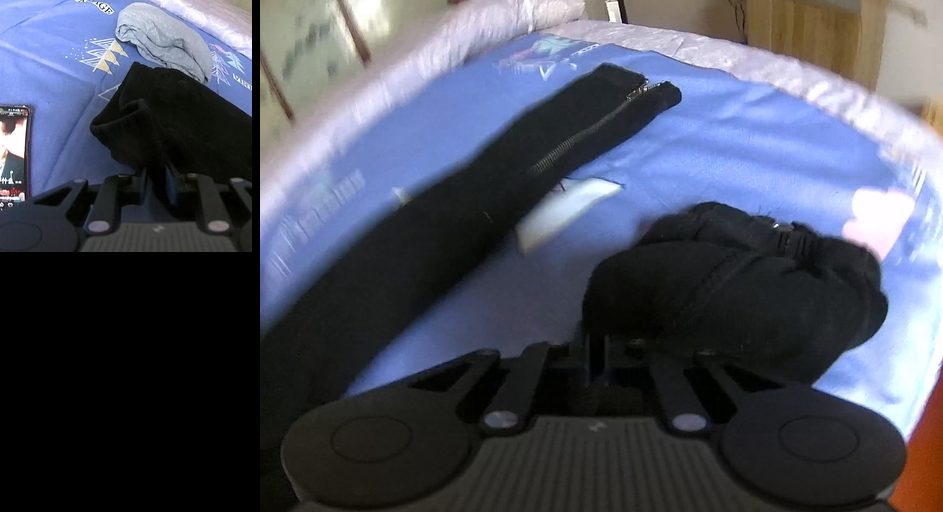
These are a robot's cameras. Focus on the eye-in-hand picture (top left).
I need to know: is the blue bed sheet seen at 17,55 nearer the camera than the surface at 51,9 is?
yes
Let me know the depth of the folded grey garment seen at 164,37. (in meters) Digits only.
0.415
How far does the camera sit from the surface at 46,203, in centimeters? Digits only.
8.2
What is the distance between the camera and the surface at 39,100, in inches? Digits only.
10.9
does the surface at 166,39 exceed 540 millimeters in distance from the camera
no
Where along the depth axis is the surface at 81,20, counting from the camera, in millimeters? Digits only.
457
